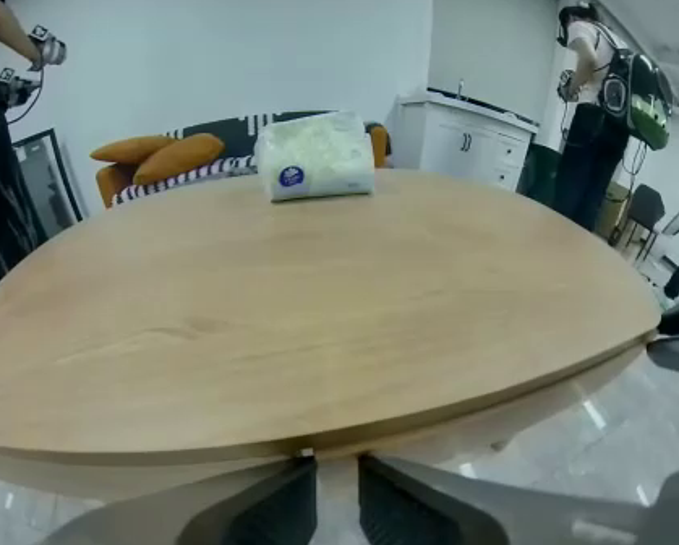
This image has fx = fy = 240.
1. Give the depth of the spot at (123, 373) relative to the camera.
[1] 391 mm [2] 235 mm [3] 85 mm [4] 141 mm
3
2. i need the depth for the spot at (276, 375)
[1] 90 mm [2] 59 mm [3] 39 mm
1
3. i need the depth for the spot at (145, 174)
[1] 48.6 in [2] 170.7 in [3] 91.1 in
1
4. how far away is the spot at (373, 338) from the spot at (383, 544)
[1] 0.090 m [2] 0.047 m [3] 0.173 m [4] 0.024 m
1
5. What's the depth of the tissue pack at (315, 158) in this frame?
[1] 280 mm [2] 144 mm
1
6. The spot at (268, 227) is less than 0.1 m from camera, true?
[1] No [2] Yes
1
